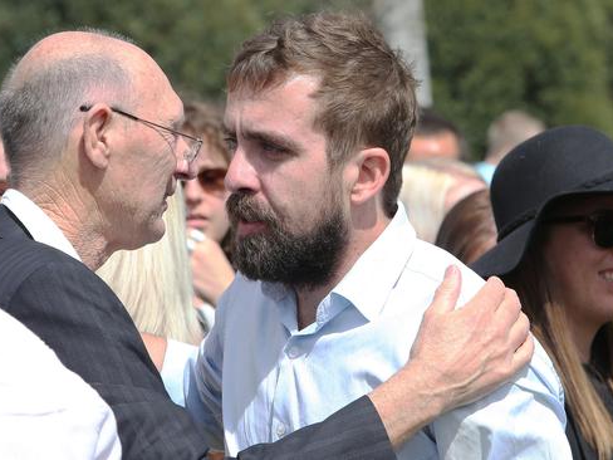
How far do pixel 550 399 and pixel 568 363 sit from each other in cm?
78

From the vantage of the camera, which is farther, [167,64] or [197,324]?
[167,64]

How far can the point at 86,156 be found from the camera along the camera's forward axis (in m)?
2.78

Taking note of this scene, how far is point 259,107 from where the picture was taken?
2.82 m

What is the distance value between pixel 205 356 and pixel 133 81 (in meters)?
0.77

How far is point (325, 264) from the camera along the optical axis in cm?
286

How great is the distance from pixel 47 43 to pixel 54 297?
2.15 ft

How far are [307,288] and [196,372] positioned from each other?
0.55 metres

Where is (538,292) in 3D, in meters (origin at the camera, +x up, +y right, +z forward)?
(-0.17, 0.63, 3.60)

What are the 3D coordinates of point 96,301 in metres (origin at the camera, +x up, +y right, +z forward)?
(-0.14, -0.41, 2.55)

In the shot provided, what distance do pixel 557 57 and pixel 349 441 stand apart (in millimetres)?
14759

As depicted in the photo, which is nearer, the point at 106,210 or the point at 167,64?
the point at 106,210

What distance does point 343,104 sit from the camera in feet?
9.17

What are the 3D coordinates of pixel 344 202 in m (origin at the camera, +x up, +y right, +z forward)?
(0.06, 0.08, 2.86)

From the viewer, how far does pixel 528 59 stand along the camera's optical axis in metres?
16.6

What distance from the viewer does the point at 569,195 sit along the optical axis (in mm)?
3517

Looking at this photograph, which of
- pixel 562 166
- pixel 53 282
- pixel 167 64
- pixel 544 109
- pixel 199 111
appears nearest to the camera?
pixel 53 282

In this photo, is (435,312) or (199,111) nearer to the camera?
(435,312)

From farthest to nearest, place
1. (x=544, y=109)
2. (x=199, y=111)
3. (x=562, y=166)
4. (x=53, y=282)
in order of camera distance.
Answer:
(x=544, y=109) → (x=199, y=111) → (x=562, y=166) → (x=53, y=282)

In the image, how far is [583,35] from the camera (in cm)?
1731

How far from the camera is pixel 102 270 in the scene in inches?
153

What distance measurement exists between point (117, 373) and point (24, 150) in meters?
0.58

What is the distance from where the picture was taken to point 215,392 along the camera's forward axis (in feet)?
10.7
